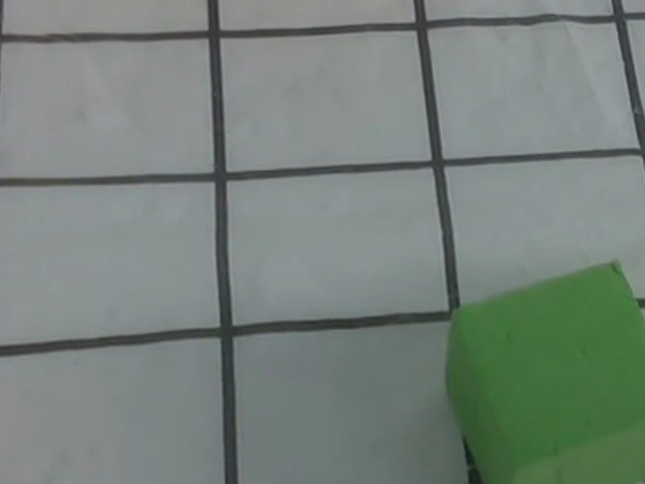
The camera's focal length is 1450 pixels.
So how far is point (586, 434) from the green cube at (562, 391)?
=> 0.9 cm
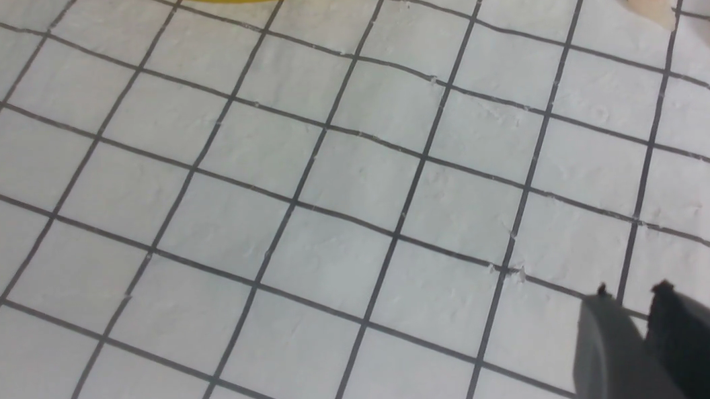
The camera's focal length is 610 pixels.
So how far is the white tablecloth at (329, 209) from point (438, 172)?
=> 5.3 cm
